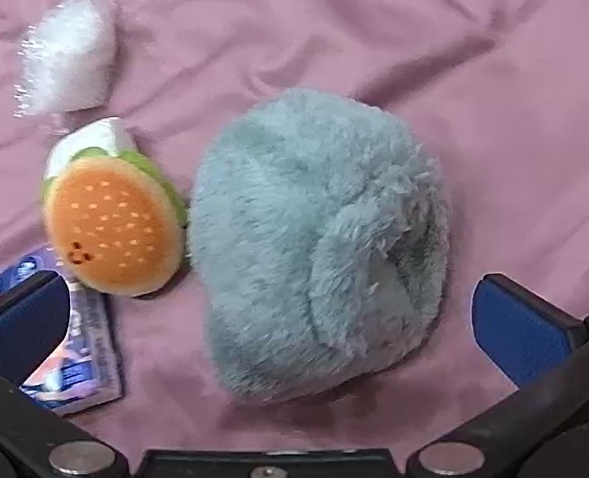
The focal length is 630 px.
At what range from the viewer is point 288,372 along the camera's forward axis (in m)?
0.181

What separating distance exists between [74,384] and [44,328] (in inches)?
4.94

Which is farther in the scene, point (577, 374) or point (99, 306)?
point (99, 306)

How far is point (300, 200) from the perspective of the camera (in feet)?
0.535

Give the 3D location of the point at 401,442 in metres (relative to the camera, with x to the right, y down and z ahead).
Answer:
(0.036, 0.070, 0.205)

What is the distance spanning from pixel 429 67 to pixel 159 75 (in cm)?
13.5

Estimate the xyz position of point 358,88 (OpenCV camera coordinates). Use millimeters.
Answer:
(25, -59, 244)

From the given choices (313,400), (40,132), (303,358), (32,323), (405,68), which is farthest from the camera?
(40,132)

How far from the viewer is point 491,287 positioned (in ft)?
0.405

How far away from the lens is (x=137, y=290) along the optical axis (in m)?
0.244

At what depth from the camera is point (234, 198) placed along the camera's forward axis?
17.4cm

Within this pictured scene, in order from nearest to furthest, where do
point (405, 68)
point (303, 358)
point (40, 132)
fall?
point (303, 358) → point (405, 68) → point (40, 132)

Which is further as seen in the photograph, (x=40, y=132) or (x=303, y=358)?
(x=40, y=132)

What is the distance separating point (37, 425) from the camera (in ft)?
0.214

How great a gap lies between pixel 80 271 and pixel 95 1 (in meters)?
0.145

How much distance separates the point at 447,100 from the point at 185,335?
0.137 meters

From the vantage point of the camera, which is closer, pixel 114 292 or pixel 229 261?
pixel 229 261

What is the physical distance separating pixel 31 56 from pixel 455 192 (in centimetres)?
21.5

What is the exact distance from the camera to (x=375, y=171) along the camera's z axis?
6.70 inches

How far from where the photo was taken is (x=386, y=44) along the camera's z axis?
0.803ft

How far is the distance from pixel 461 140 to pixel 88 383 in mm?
169

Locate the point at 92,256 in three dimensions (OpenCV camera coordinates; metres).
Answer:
(-0.077, 0.008, 0.233)

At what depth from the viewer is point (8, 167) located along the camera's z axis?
1.081 ft
